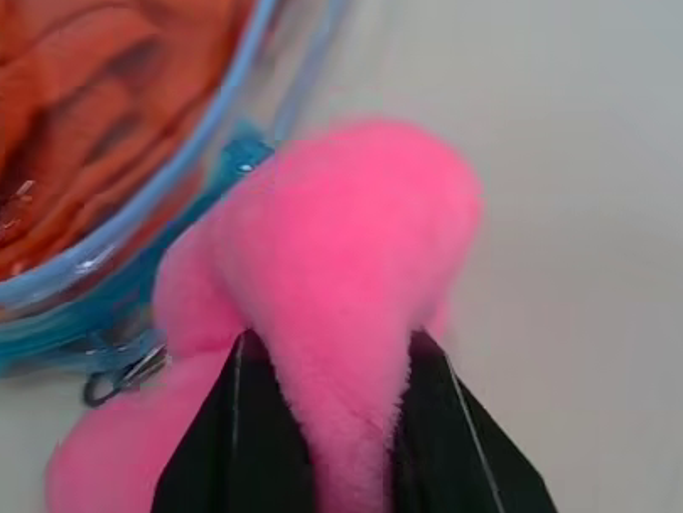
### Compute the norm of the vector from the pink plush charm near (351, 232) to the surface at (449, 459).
around 28 millimeters

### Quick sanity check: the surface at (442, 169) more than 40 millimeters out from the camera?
yes

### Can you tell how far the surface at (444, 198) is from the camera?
around 89 millimeters

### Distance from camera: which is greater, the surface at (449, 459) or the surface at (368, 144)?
the surface at (368, 144)

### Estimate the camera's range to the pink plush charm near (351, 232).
around 78 millimeters

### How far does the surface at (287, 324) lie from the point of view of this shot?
around 71 millimeters

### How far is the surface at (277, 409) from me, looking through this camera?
around 64 millimeters

